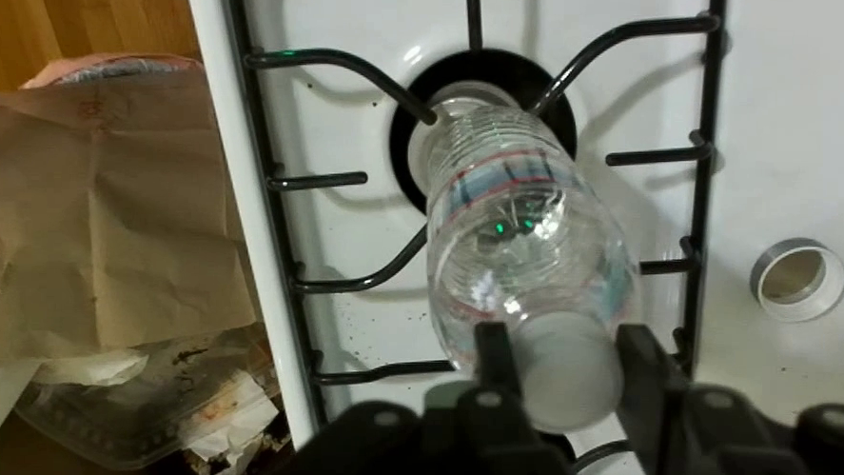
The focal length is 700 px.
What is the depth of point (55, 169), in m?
0.592
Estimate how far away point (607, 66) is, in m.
0.355
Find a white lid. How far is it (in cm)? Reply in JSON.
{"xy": [564, 351], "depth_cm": 15.9}
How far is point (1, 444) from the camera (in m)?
0.585
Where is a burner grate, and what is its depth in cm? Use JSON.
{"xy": [260, 59], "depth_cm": 32.7}
